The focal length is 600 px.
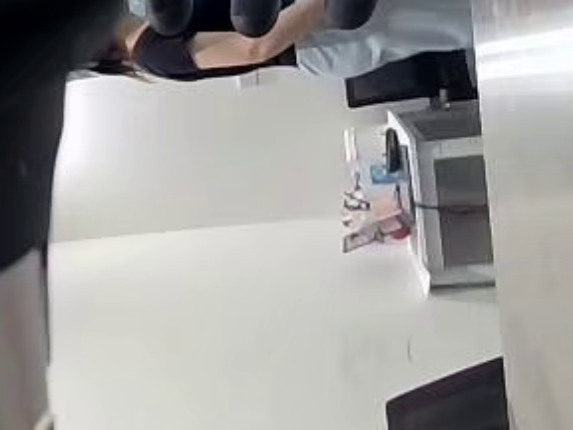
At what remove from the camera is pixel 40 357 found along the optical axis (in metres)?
0.074

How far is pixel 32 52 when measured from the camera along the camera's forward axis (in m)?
0.053

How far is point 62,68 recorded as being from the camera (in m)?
0.057

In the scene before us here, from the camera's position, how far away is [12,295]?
6.6cm

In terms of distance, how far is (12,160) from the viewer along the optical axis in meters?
0.058
